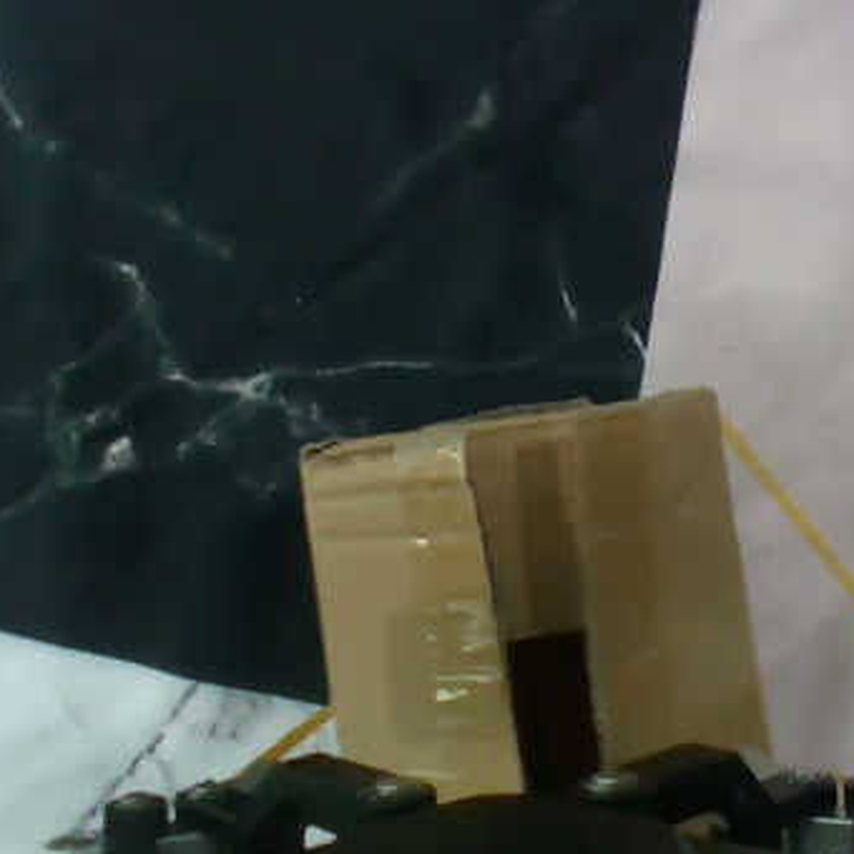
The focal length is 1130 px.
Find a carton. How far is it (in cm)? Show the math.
Position in the image: (526, 548)
Edges: (326, 632), (740, 568)
Apparent size = √((740 − 326)² + (632 − 568)²) = 419 px
True size ≈ 10.8 cm
Distance = focal length × true size / apparent size = 1130 × 10.8 / 419 = 29.1 cm
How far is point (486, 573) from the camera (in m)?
0.27
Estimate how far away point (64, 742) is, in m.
0.44
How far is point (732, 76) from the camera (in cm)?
43.3
